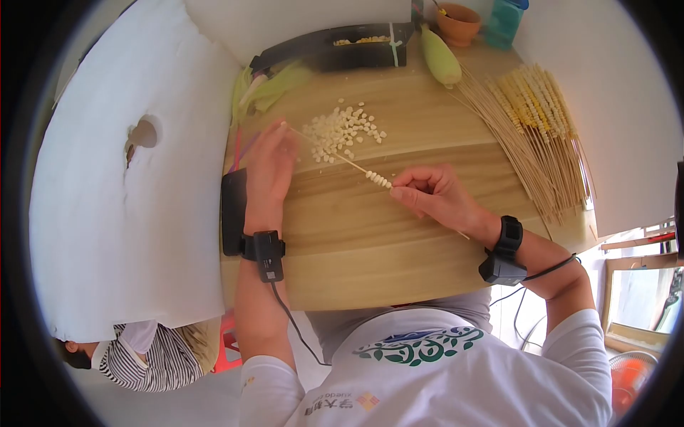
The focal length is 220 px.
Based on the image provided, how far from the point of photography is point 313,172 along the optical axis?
0.36 metres

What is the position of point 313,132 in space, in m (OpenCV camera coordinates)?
(-0.083, -0.140, 0.366)

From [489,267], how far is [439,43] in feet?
1.37

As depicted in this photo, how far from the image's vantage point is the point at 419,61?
365 mm

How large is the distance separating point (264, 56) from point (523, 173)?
0.64 meters

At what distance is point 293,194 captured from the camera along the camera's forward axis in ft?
1.18

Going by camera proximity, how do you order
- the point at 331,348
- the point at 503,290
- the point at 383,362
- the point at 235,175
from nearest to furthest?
the point at 383,362 → the point at 235,175 → the point at 331,348 → the point at 503,290

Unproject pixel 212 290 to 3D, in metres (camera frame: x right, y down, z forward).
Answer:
(-0.266, 0.143, 0.310)

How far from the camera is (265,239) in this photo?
0.25 metres

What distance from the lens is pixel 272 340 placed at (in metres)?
0.27

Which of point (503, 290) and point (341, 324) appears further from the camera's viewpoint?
point (503, 290)

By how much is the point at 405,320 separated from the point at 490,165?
12.82 inches

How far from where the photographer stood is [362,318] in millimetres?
473

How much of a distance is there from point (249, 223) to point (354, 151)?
20.2cm

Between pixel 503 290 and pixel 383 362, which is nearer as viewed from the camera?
pixel 383 362

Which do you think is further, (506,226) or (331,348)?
(331,348)

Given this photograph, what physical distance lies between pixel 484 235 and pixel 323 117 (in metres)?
0.33

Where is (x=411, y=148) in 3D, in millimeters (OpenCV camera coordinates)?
(85, -103, 338)

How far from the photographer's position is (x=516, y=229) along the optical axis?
0.766 feet

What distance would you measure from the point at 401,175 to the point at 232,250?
1.076 ft

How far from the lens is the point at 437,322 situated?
35.9cm

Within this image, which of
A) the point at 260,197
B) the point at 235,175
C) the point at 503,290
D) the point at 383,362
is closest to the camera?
the point at 383,362

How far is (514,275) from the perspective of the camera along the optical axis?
219 mm
